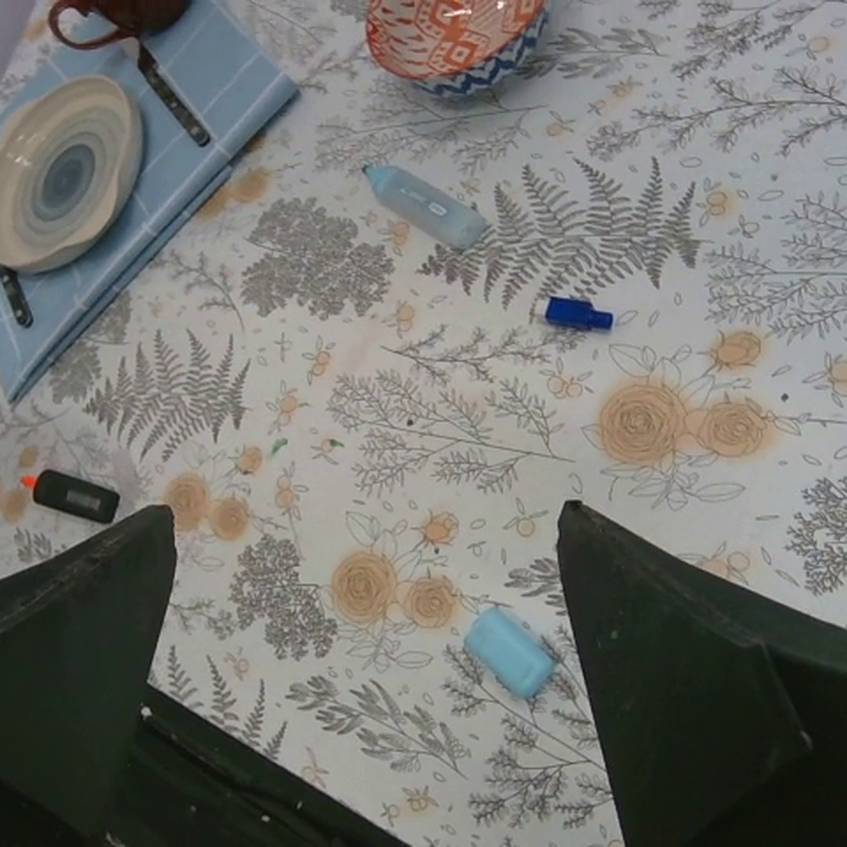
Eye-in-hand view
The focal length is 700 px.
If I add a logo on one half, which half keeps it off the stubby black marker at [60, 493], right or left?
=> right
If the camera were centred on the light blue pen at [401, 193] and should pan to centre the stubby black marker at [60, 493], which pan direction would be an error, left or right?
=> right
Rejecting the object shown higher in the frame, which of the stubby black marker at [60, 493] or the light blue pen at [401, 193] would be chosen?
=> the stubby black marker
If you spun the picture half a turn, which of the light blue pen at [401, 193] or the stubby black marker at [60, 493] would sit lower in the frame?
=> the light blue pen
